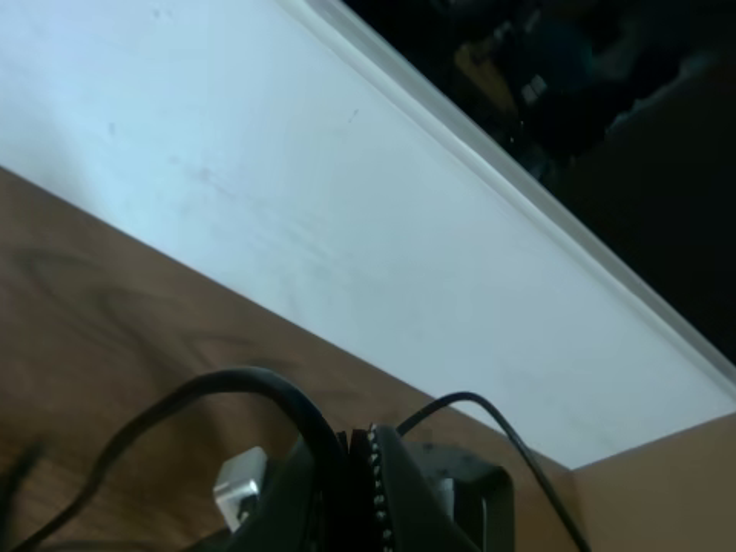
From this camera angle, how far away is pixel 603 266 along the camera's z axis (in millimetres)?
661

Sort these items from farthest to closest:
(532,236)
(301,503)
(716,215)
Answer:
(716,215) > (532,236) > (301,503)

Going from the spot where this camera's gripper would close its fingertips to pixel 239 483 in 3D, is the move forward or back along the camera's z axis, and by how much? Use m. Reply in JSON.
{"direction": "forward", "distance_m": 0.160}

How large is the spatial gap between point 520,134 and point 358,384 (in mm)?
427

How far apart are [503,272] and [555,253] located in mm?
68

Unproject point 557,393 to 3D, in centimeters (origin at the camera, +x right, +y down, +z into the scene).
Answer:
(32.9, 20.4, 87.7)

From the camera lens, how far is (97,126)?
518mm

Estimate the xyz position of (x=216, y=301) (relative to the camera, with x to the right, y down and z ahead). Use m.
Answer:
(-0.205, 0.034, 0.668)

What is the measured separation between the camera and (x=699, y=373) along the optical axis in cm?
83.0

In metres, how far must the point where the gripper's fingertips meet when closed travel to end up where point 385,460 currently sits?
0.020

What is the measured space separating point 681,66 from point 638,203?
181 mm

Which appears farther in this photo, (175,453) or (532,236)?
(532,236)

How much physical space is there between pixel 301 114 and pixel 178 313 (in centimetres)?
29.2

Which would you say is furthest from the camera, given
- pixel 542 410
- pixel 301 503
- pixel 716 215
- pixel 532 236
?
pixel 542 410

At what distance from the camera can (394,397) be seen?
2.682ft

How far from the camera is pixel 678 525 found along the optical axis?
2.925 feet

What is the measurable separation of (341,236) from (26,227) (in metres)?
0.356

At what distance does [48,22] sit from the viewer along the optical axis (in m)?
0.444

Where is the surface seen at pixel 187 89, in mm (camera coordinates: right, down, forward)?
(-180, -185, 488)

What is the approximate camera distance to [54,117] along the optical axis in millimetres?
510

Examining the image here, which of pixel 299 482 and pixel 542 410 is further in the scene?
pixel 542 410

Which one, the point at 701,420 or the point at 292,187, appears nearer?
the point at 292,187

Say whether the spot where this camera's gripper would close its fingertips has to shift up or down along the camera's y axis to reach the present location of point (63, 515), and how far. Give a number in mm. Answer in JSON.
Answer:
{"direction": "down", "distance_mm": 175}

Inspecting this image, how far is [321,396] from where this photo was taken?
0.707 m

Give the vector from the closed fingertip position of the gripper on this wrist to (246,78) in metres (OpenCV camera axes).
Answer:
(-0.114, -0.225, 0.384)

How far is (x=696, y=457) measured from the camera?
3.018 feet

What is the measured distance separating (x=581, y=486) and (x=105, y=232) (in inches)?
40.39
